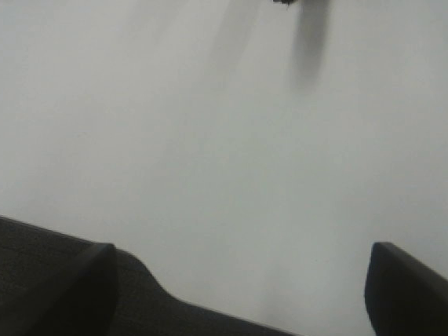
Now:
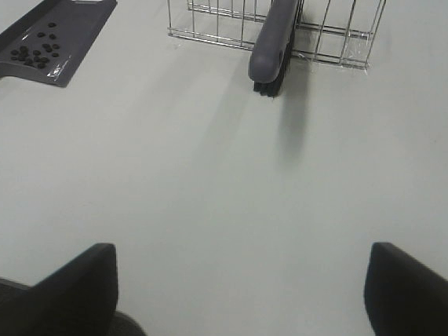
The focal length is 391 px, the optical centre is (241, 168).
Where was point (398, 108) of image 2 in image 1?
[434, 19]
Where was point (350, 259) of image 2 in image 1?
[364, 197]
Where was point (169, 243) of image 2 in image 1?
[169, 178]
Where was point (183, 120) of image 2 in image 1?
[183, 33]
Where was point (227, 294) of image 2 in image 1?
[231, 232]
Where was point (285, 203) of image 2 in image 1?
[297, 134]
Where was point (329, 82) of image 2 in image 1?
out of view
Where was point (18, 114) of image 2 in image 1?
out of view
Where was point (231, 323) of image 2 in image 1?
[235, 262]
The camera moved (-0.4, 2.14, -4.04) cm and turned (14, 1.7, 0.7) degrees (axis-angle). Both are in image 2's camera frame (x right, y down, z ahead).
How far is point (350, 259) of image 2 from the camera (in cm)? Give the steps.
Same point in image 1: (364, 197)
Lens distortion: small
Corrected for the turn = (364, 197) rotated by (-14, -1.7, -0.7) degrees = (358, 295)
Parallax in y = 295 − 259 = 36 px
Pixels from centre = 295 − 168 = 127 px
Depth = (focal length × move down − pixels from centre × move ahead) ÷ parallax = (391 × 2.14 − 127 × (-4.04)) ÷ 36 = (836.74 − (-513.08)) ÷ 36 = 1349.82 ÷ 36 = 37.5 cm
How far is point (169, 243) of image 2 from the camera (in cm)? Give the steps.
Same point in image 1: (169, 178)
Lens distortion: small
Corrected for the turn = (169, 178) rotated by (-14, -1.7, -0.7) degrees = (155, 278)
Parallax in y = 278 − 243 = 35 px
Pixels from centre = 278 − 168 = 110 px
Depth = (focal length × move down − pixels from centre × move ahead) ÷ parallax = (391 × 2.14 − 110 × (-4.04)) ÷ 35 = (836.74 − (-444.4)) ÷ 35 = 1281.14 ÷ 35 = 36.6 cm
